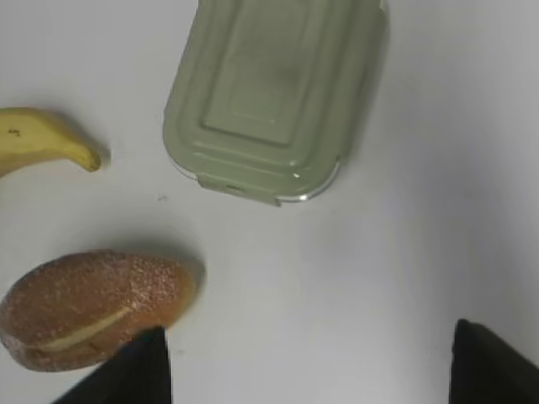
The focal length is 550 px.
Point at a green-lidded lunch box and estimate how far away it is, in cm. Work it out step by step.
Position in the image: (275, 77)
Opposite edges: (180, 65), (361, 110)
Size in pixels = sqrt((361 - 180)^2 + (110 - 65)^2) = 187 px
Physical size: about 10.5 cm
Distance from the camera = focal length * physical size / size in pixels = 550 * 10.5 / 187 = 30.9 cm
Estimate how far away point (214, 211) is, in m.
0.351
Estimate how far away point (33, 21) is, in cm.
39.2
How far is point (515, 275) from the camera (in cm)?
31.9
